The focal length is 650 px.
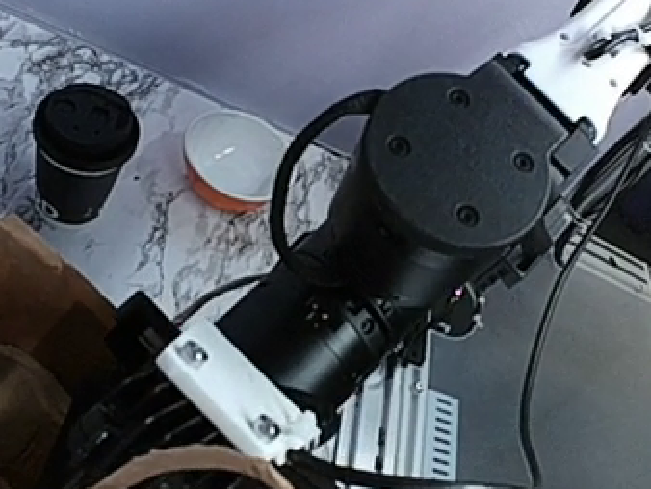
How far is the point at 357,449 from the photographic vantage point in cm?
56.8

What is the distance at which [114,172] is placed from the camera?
506 mm

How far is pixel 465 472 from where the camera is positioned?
0.603 m

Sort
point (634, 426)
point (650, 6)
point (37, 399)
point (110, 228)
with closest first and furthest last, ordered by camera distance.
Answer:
point (37, 399) < point (650, 6) < point (110, 228) < point (634, 426)

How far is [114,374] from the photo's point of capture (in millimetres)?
207

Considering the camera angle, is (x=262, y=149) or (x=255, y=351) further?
(x=262, y=149)

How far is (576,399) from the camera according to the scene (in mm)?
728

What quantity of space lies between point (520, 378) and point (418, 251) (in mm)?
580

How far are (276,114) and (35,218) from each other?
0.374 m

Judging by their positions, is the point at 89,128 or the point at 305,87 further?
the point at 305,87

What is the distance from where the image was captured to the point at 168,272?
0.583m

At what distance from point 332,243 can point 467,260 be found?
5.7 centimetres

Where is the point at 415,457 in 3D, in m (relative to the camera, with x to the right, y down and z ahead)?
(0.084, 0.200, 0.588)

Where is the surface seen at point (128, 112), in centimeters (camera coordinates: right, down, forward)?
(-16.1, -10.6, 50.5)

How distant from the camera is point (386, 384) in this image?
624 mm

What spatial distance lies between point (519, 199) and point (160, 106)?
58.6 cm

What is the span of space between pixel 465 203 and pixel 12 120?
22.04 inches

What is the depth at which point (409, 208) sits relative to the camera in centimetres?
17.4

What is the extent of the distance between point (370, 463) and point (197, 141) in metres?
0.347

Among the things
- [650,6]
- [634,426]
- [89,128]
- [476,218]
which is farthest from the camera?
[634,426]

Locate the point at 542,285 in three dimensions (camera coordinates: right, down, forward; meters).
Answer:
(0.282, 0.056, 0.816)

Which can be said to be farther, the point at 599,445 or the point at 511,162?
the point at 599,445

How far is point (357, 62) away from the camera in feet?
2.484
